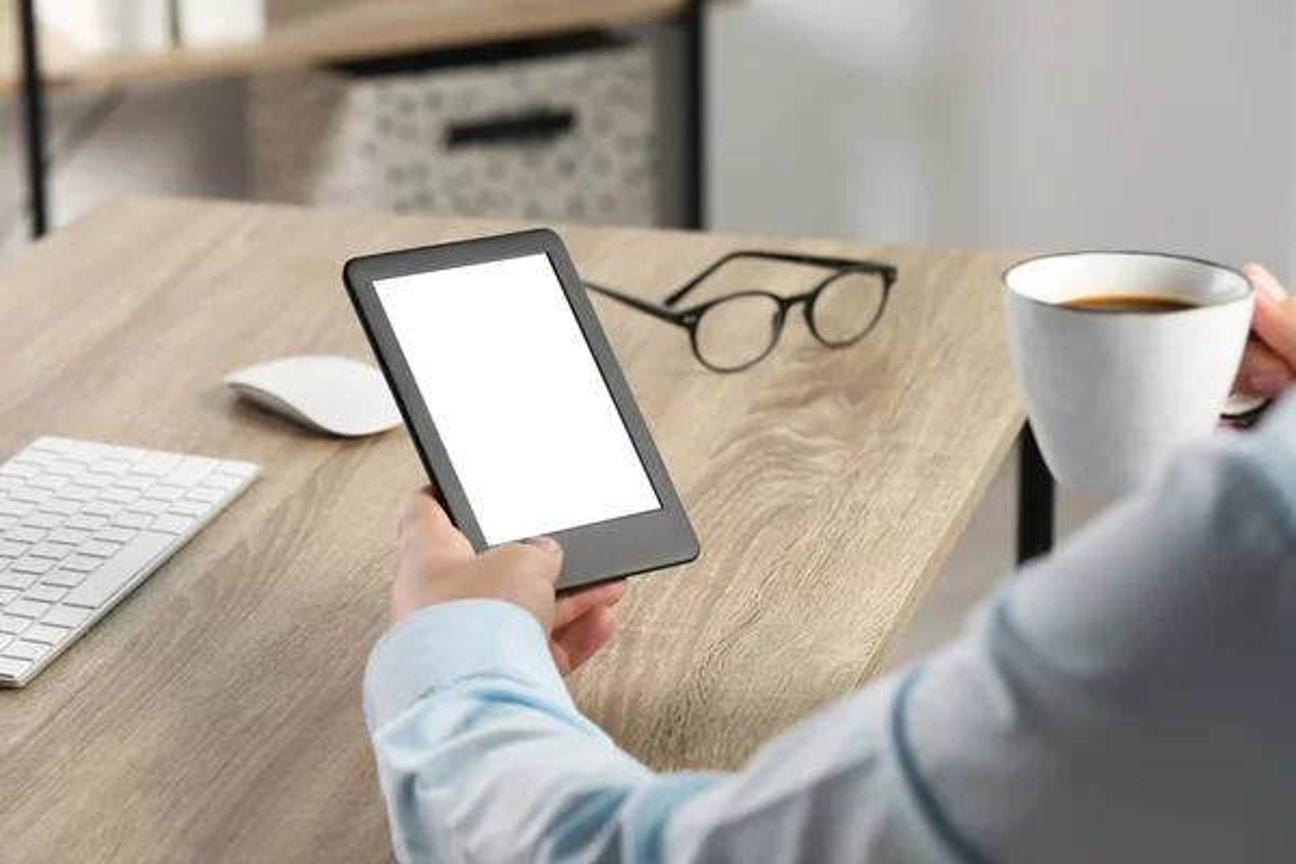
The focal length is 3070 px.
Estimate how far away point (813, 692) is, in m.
1.30
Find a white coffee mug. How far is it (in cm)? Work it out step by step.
Pixel: (1124, 359)
Edge pixels: (1040, 448), (1217, 264)
Span in pixels = √((1217 − 1040)² + (448 − 264)²) = 255 px
Real span ≈ 11.4 cm
Depth = focal length × real span ÷ span in pixels = 3070 × 11.4 ÷ 255 = 137.2 cm
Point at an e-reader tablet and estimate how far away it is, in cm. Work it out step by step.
Pixel: (521, 405)
Edge pixels: (409, 253), (646, 569)
Span in pixels = √((646 − 409)² + (569 − 253)²) = 395 px
Real span ≈ 17.5 cm
Depth = focal length × real span ÷ span in pixels = 3070 × 17.5 ÷ 395 = 136.0 cm
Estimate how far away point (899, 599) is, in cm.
137.4
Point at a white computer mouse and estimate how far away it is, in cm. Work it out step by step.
Pixel: (320, 394)
Edge pixels: (227, 376), (398, 409)
Span in pixels = √((398 − 227)² + (409 − 376)²) = 174 px
Real span ≈ 8.9 cm
Depth = focal length × real span ÷ span in pixels = 3070 × 8.9 ÷ 174 = 157.0 cm
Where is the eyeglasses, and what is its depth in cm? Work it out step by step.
Pixel: (770, 312)
Edge pixels: (588, 288), (888, 297)
Span in pixels = √((888 − 588)² + (297 − 288)²) = 300 px
Real span ≈ 16.6 cm
Depth = focal length × real span ÷ span in pixels = 3070 × 16.6 ÷ 300 = 169.9 cm
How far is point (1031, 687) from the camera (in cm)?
95.3
